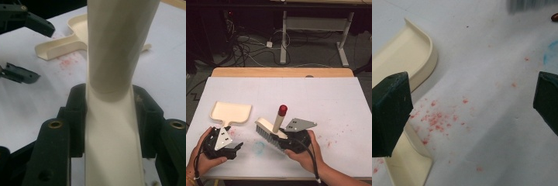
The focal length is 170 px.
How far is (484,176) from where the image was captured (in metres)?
0.123

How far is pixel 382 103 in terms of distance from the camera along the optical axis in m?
0.074

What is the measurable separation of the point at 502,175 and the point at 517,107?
5.3 centimetres

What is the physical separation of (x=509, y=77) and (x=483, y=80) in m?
0.024

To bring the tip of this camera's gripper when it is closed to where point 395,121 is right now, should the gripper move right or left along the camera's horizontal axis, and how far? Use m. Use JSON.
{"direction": "left", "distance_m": 0.039}

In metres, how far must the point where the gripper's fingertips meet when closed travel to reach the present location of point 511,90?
0.054

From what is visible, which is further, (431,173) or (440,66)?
(440,66)

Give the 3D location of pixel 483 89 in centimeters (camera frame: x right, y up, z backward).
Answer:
(1.7, 0.3, -15.6)

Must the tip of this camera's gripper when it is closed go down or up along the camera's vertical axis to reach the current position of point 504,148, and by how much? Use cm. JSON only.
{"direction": "down", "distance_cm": 4.7}

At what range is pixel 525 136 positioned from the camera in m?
0.127

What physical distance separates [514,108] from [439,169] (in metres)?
0.079

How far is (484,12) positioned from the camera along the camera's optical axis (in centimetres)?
20.3

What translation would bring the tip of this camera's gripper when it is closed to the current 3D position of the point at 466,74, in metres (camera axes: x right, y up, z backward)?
(-0.003, 0.014, -0.062)

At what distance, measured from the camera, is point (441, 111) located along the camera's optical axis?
15.9 cm

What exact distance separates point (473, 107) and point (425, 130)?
4.9 cm

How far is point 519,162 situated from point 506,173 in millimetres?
12

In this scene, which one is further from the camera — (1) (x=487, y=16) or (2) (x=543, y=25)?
(1) (x=487, y=16)

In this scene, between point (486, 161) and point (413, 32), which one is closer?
point (486, 161)

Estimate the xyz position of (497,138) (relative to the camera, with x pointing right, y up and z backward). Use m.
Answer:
(0.025, -0.036, -0.133)

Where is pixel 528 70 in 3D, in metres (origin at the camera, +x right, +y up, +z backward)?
(0.057, 0.021, -0.151)

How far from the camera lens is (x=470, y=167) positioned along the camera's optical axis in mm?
129

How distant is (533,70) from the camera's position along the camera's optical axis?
0.150 meters

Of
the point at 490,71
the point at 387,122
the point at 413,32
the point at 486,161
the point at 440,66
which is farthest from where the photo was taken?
the point at 413,32

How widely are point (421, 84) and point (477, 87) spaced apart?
0.209 ft

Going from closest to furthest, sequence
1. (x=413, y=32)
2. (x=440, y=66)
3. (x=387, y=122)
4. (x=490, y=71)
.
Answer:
(x=387, y=122), (x=490, y=71), (x=440, y=66), (x=413, y=32)

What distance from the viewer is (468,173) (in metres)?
0.127

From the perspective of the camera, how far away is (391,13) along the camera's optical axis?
0.270 meters
